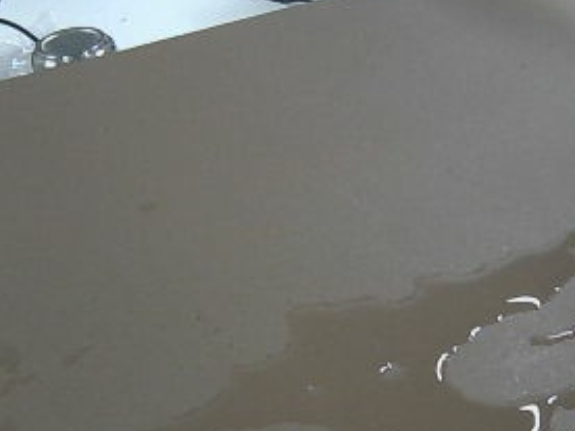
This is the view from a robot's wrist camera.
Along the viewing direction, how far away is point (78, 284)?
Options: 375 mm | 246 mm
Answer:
375 mm
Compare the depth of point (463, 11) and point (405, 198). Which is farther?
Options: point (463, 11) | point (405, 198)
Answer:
point (463, 11)
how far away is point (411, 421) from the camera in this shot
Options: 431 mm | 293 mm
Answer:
293 mm
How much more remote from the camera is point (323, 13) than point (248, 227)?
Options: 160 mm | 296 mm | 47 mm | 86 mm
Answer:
160 mm
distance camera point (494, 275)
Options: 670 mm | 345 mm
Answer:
345 mm
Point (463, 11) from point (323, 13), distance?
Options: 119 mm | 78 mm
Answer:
78 mm
